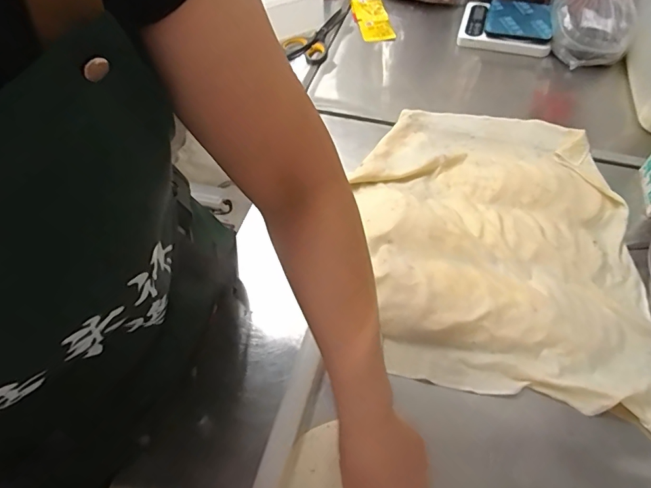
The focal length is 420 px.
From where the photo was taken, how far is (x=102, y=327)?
0.905ft

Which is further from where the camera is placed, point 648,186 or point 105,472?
point 648,186

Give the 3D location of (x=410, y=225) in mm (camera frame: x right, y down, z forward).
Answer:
(117, -25, 567)

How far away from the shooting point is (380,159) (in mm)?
652

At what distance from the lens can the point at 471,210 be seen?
576 millimetres

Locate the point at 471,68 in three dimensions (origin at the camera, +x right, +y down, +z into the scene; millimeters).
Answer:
(321, -384, 901)

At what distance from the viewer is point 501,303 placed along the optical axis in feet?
1.60

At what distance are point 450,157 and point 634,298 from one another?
31.4cm

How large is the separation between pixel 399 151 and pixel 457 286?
25.9 centimetres

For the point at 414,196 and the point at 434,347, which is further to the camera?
the point at 414,196

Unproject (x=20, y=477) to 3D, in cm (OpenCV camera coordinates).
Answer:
(-27.5, 21.2, 41.2)

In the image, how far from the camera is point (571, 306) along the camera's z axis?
1.596ft

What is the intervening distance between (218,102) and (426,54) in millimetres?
815

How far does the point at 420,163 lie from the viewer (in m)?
0.64

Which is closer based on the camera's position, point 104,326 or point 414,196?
point 104,326

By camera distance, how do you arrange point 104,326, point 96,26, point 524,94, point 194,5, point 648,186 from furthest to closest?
point 524,94 → point 648,186 → point 104,326 → point 194,5 → point 96,26

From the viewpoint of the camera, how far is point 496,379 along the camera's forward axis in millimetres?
463

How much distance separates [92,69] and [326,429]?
15.59 inches

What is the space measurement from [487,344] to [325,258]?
26.9cm

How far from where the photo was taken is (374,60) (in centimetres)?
105.7

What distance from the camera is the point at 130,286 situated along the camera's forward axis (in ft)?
0.91

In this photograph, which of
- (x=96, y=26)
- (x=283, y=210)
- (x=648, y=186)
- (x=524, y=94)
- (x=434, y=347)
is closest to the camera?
(x=96, y=26)

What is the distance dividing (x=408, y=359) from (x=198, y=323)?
23.6cm
